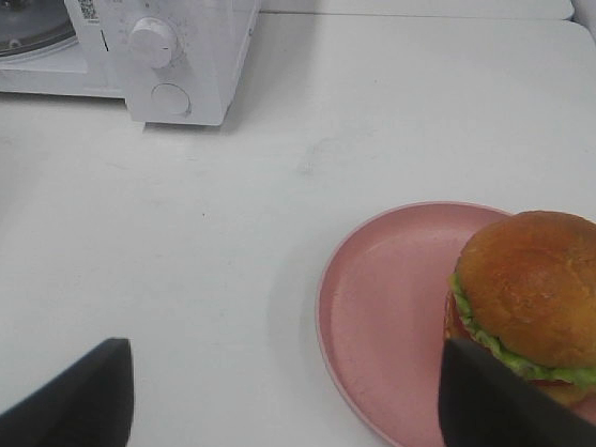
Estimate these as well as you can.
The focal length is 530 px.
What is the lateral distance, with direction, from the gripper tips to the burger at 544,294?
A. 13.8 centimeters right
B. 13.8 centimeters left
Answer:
A
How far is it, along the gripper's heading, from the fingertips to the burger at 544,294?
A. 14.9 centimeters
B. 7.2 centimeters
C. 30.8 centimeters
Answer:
A
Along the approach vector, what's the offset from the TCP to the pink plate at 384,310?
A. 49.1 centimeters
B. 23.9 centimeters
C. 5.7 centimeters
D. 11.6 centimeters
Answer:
B
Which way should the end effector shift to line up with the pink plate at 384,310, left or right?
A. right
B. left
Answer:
A
